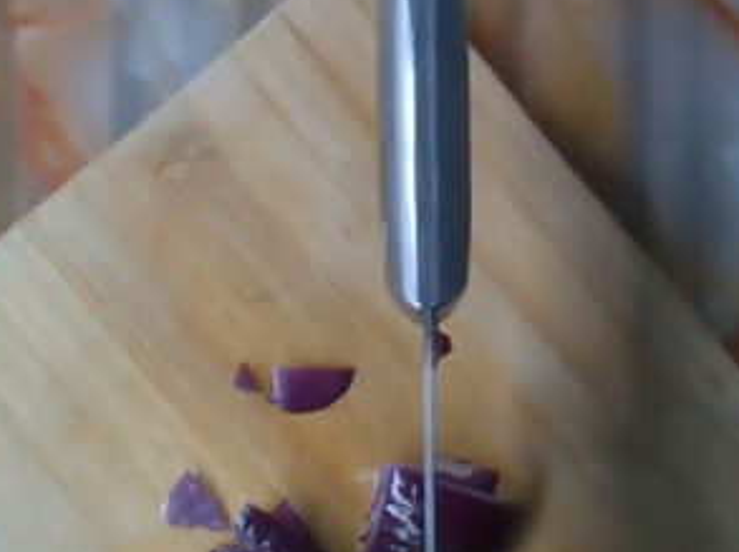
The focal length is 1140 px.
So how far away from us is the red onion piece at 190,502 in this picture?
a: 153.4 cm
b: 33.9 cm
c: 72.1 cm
b
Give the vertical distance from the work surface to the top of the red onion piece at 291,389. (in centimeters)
1.8 cm
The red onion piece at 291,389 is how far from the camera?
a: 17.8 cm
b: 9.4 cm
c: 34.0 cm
c
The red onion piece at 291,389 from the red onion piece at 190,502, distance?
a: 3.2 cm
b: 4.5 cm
b
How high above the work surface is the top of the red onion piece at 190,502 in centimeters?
2.0 cm
